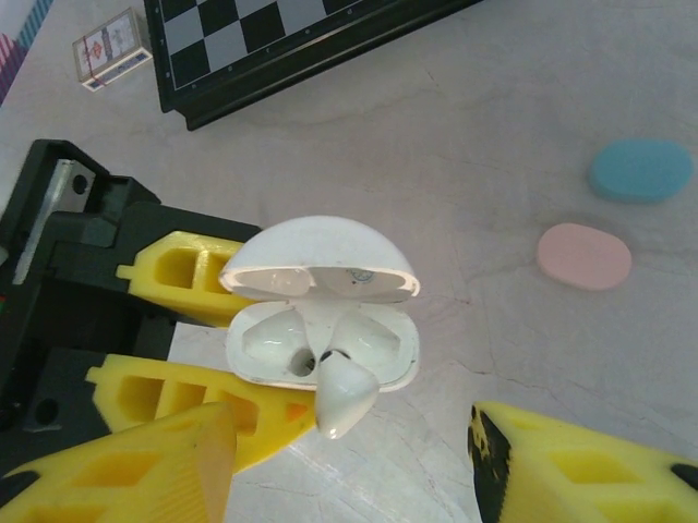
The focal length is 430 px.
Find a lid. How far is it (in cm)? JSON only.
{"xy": [311, 256], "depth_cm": 9.5}
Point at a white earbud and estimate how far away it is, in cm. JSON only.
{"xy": [347, 387], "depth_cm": 8.8}
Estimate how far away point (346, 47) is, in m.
0.39
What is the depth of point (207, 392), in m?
0.11
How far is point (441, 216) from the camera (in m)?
0.35
